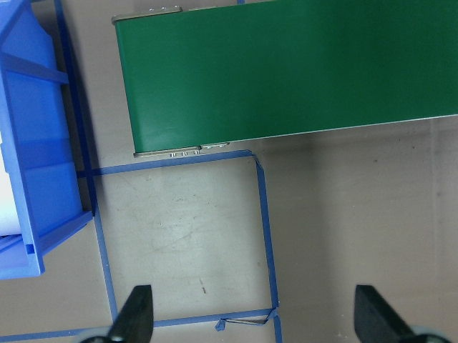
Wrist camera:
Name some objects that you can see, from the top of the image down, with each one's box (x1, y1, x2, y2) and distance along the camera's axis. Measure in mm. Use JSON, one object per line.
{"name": "blue plastic bin", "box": [0, 0, 92, 279], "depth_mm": 370}
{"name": "white cylindrical object", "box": [0, 149, 21, 236], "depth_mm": 454}

